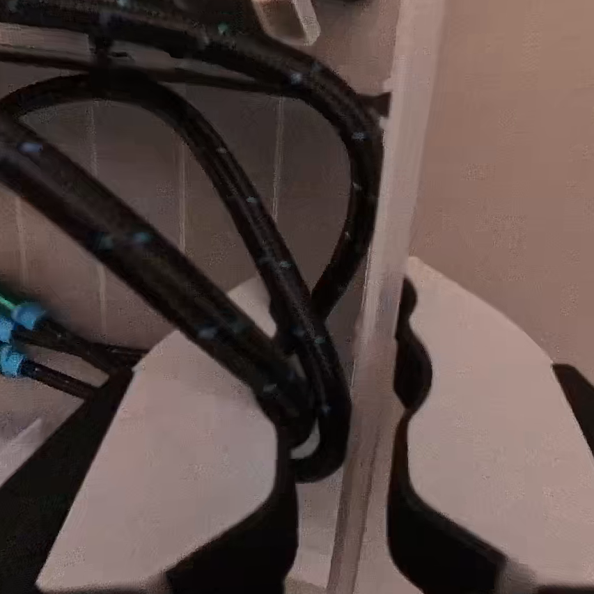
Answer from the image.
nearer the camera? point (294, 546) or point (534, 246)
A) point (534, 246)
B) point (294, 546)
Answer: B
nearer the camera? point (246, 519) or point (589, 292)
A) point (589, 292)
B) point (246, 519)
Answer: B
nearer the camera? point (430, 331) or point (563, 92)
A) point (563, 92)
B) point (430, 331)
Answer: B
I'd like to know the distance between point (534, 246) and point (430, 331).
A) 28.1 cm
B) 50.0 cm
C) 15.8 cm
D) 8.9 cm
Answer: D
